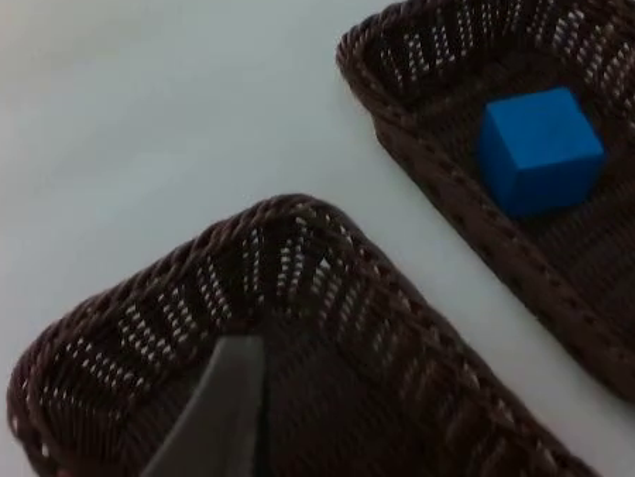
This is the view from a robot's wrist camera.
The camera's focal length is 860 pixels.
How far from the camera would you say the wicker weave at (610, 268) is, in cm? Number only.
49.3

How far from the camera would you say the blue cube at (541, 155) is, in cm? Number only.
47.5

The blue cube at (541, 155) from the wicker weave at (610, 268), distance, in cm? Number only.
8.0

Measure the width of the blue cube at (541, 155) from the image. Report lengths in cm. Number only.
6.7

